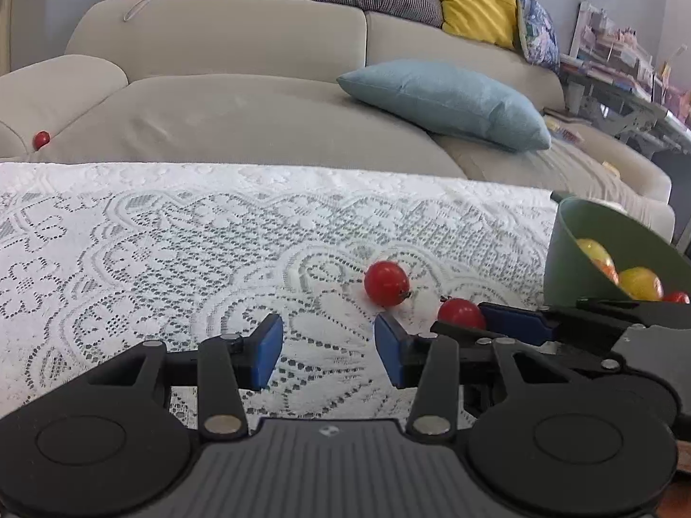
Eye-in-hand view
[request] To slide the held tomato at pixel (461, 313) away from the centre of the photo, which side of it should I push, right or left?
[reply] left
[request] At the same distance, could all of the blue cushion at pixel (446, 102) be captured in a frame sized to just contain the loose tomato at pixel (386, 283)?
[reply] no
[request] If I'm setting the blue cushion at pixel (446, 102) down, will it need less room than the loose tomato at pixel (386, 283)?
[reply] no
